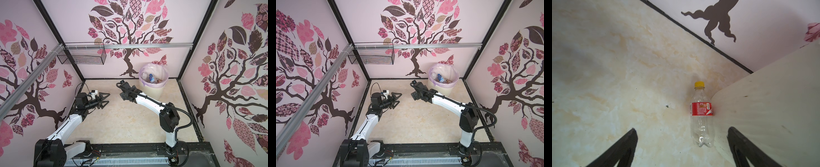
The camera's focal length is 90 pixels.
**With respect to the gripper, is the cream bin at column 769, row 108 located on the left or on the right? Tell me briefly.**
Right!

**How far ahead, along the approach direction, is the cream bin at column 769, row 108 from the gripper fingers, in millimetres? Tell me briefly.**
Close to 36 mm.

